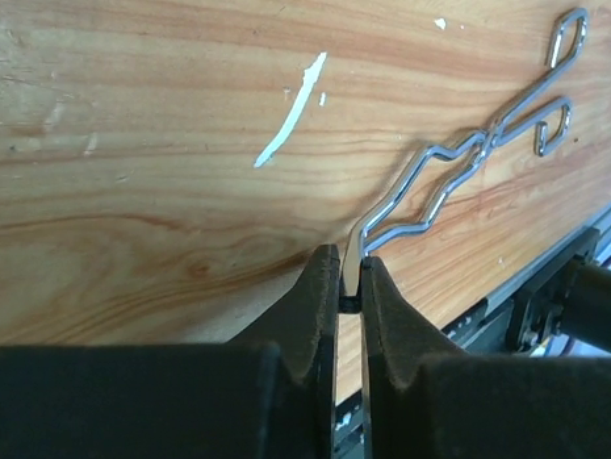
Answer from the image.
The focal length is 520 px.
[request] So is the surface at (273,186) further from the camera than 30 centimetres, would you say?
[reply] no
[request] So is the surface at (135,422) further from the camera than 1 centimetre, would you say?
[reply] yes
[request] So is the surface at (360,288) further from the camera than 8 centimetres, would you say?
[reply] yes
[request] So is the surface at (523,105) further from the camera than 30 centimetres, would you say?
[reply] no
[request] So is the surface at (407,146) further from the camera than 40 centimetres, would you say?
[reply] no
